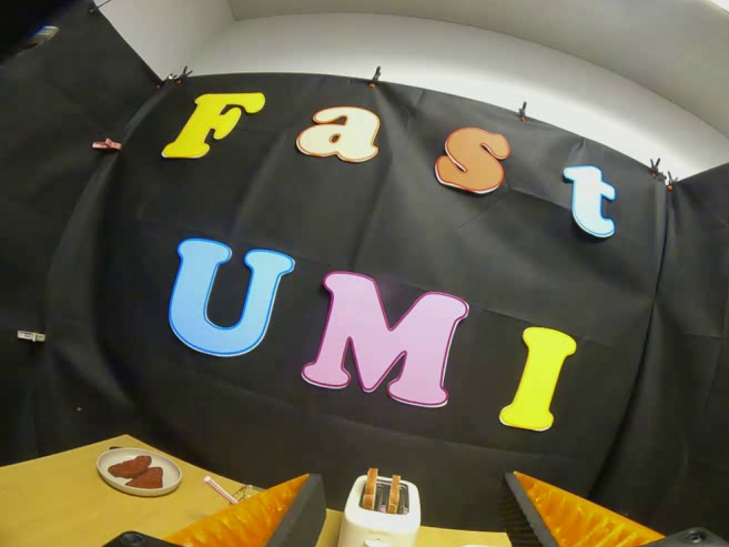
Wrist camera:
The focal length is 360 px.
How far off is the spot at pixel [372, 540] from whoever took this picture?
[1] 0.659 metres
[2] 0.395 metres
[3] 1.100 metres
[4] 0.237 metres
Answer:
2
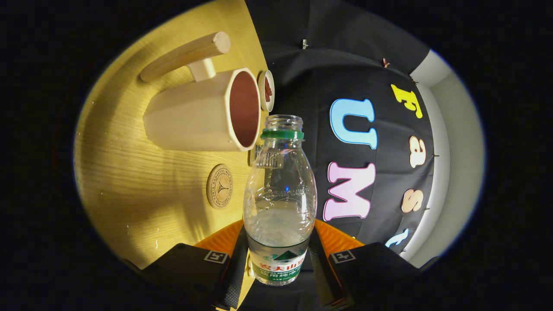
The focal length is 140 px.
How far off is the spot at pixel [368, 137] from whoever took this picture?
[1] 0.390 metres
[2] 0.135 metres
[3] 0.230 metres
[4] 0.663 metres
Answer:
4
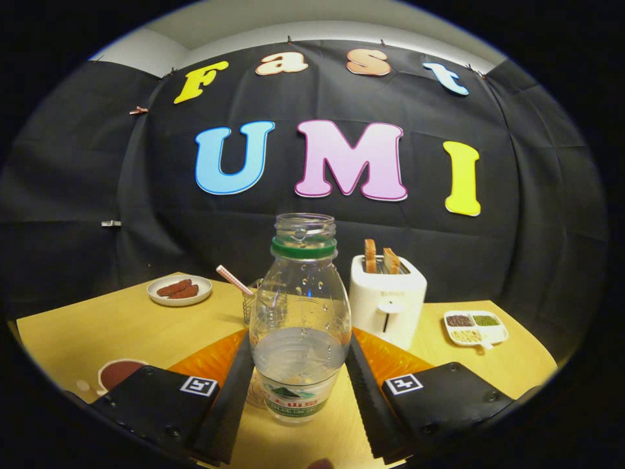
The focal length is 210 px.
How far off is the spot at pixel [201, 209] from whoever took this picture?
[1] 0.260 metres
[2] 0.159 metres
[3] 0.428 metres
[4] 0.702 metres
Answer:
4
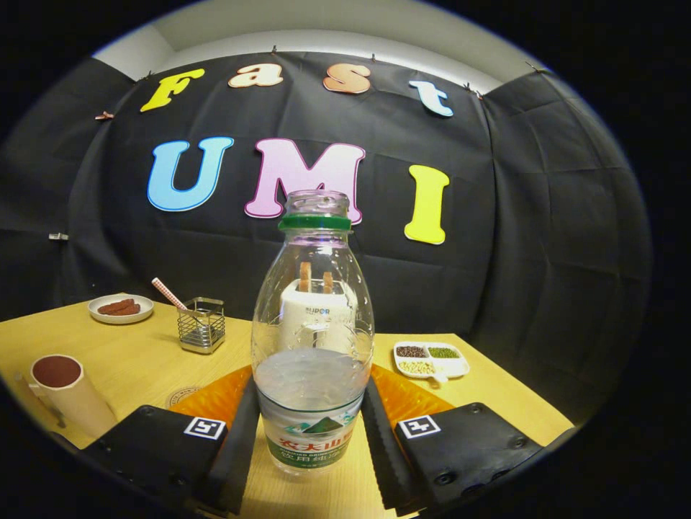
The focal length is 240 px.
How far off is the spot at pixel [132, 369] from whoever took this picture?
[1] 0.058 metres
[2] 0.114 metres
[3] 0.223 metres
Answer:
3
